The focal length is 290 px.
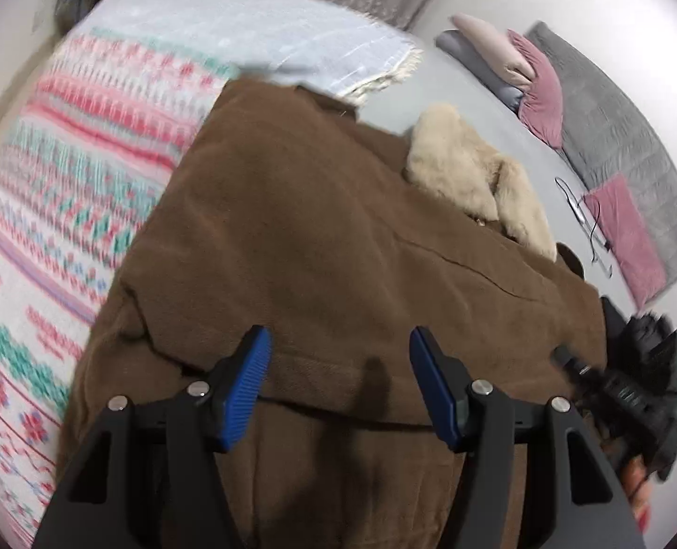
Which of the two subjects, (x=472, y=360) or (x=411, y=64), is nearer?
(x=472, y=360)

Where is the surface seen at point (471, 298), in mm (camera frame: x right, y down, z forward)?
(95, 18, 191)

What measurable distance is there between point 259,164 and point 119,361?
117mm

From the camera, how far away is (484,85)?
3.503 ft

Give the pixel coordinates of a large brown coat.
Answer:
(326, 223)

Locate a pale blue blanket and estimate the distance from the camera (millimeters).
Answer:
[256,26], 359 millimeters

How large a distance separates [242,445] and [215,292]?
0.219ft

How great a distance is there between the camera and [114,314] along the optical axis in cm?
9.3

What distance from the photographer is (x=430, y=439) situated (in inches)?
5.44

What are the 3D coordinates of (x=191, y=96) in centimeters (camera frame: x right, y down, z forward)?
(-13.9, -16.5, 20.7)

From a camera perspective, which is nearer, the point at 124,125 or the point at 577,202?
the point at 124,125

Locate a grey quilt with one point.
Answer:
(622, 120)

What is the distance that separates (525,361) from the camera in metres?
0.194

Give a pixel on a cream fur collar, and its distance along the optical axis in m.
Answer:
(467,171), 0.274 m

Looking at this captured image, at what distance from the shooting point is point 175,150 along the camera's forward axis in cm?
17.5

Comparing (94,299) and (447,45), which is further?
(447,45)

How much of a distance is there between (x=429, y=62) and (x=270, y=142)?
36.15 inches

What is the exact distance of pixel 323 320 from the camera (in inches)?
5.13

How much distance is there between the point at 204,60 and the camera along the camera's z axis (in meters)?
0.238

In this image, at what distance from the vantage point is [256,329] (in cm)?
10.5

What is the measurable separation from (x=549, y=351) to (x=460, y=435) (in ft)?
0.774

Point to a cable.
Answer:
[583,220]
